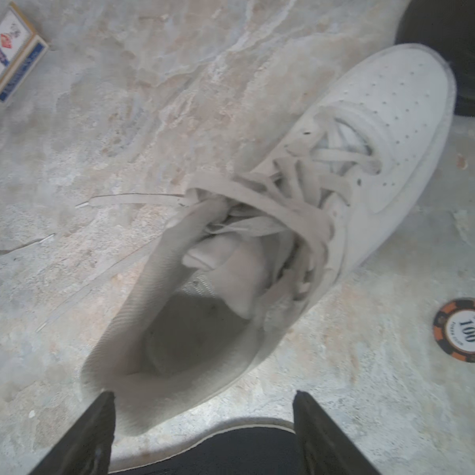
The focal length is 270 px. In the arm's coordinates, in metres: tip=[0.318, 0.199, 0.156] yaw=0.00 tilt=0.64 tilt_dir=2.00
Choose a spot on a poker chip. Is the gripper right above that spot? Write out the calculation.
Poker chip: at (469, 327)
Where the gripper would land: (252, 334)
Offset right in the image ≈ 0.150 m
Offset up in the image ≈ 0.014 m
Image right, in the arm's axes = (cos(yaw), sin(yaw)) = (cos(0.00), sin(0.00)) = (1.000, 0.000)
Image up, in the arm's axes = (-sin(yaw), cos(yaw)) = (0.000, 1.000)
Move = offset right × image right + offset up × image up = 0.150 × (1.000, 0.000) + 0.014 × (0.000, 1.000) = (0.150, 0.014) m
Goal = tip + move = (0.318, 0.199) + (0.150, 0.014) = (0.468, 0.213) m
Distance to move = √(0.150² + 0.014²) = 0.151 m
Lined up (within 0.02 m)? 0.151 ≥ 0.02, so no
